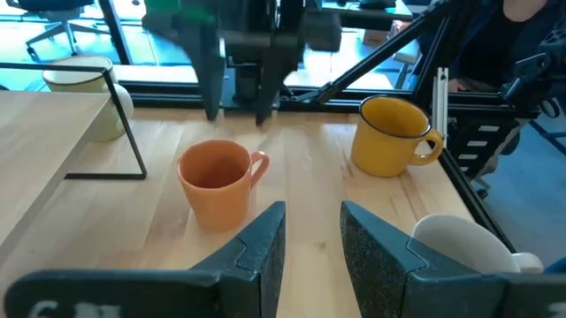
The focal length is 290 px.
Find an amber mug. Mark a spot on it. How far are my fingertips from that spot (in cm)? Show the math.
Where the fingertips would meet: pixel (312, 211), depth ≈ 11.0 cm
Amber mug: pixel (215, 163), depth ≈ 38.3 cm
Ahead = object depth − fingertip depth = 38.3 − 11.0 = 27.3 cm
Right of the fingertips ≈ -10.4 cm
Down from the fingertips ≈ -1.6 cm
Straight-line distance = √(ahead² + right² + down²) = √(27.3² + (-10.4)² + (-1.6)²) = 29.3 cm
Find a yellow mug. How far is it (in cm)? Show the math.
Location: (387, 118)
Edge pixels: (356, 131), (442, 148)
Span in the image = √((442 − 356)² + (148 − 131)²) = 88 px
Real span ≈ 14.0 cm
Distance = focal length × real span ÷ span in the image = 290 × 14.0 ÷ 88 = 46.1 cm
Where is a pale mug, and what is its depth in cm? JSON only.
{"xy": [453, 235], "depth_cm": 32.3}
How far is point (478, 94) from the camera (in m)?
0.68
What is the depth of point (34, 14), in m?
2.38
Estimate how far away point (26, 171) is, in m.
0.25
